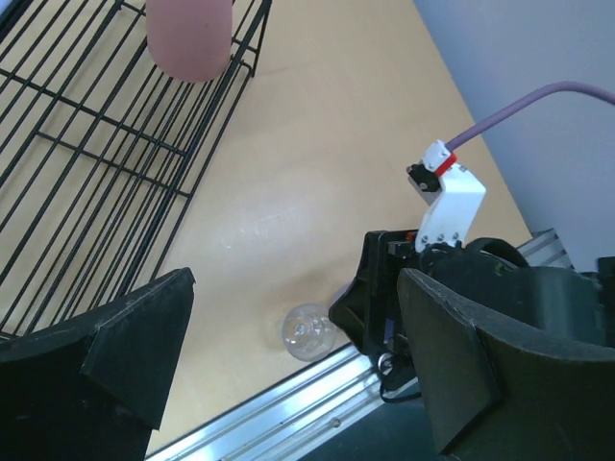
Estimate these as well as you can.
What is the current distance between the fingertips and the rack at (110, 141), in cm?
39.9 centimeters
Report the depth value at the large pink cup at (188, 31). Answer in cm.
30.4 centimeters
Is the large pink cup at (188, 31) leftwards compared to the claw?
yep
